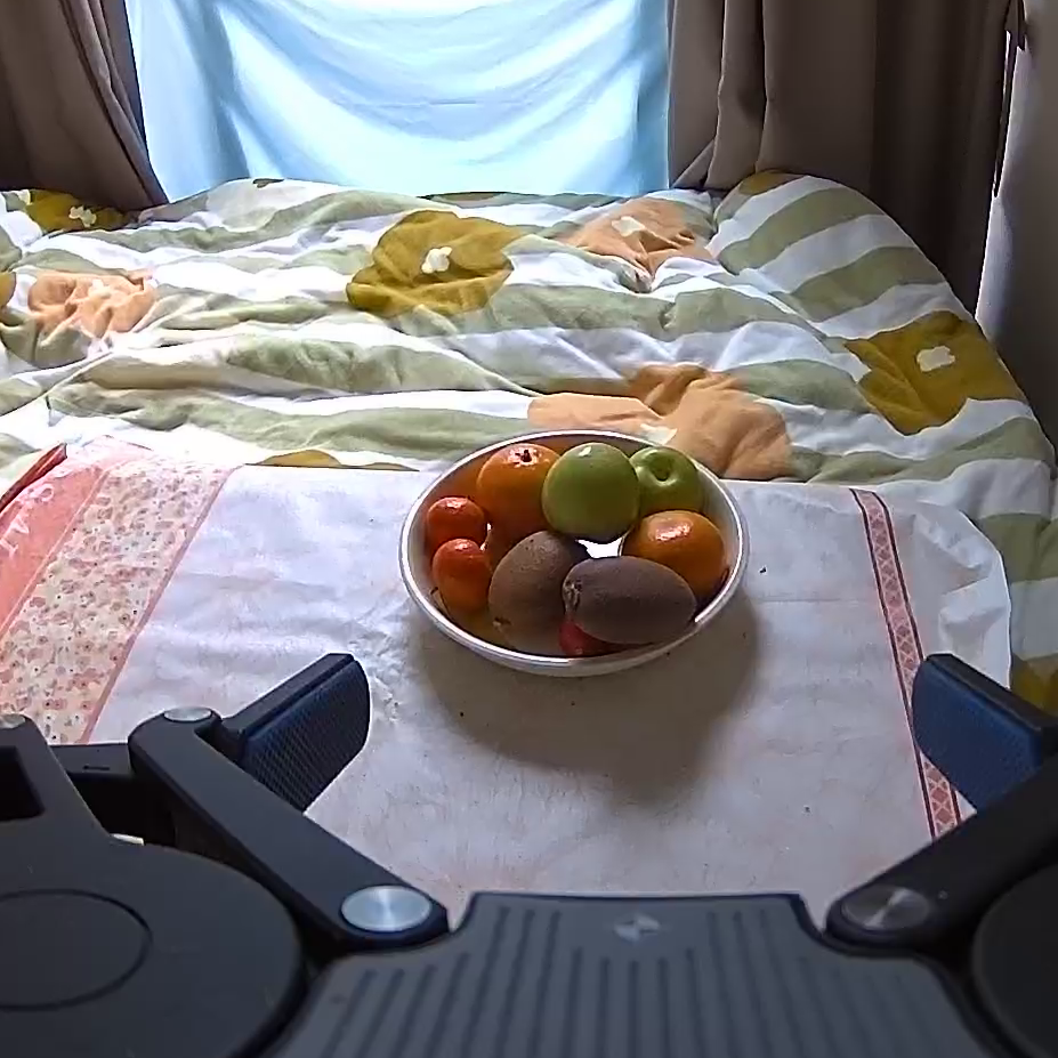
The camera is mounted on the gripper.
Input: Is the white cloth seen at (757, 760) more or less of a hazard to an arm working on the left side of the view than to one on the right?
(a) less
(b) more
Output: a
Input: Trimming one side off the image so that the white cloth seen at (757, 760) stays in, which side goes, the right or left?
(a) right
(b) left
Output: b
